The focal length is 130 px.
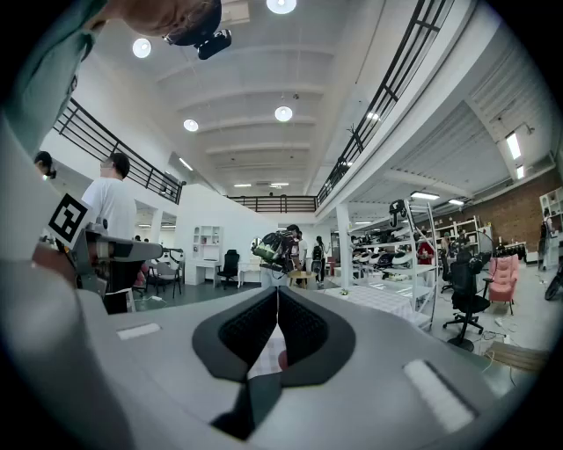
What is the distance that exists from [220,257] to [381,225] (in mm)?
4461

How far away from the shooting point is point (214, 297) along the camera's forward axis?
8.871 ft

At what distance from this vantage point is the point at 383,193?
3.322 m

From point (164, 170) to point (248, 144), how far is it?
401.6 centimetres

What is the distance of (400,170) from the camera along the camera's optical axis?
84.50 inches

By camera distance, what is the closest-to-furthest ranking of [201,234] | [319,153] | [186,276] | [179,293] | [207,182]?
[179,293], [186,276], [201,234], [319,153], [207,182]

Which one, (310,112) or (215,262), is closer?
(215,262)

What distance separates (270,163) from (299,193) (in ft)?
10.185

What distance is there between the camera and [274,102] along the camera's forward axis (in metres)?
3.942

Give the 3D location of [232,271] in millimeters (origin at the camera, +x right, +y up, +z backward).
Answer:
(-1514, -1494, -3836)

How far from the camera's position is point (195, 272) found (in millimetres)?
3621

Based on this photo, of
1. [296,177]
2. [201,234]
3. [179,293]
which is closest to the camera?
[179,293]

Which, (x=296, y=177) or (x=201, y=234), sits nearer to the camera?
(x=201, y=234)

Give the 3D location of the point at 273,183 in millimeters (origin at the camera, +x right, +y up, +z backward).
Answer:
(-592, 2751, -8961)

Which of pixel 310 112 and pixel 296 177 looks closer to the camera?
pixel 310 112

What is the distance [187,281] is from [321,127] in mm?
7371

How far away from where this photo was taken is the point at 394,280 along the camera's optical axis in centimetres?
222.6

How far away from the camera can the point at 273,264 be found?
1737mm

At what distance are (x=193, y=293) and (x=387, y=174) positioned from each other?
517.2cm

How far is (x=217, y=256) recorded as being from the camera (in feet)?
13.214

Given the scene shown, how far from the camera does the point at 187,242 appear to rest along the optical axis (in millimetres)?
4132

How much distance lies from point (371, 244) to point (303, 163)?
648.7 centimetres

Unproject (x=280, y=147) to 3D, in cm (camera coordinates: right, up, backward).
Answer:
(-7.6, 381.4, -615.2)
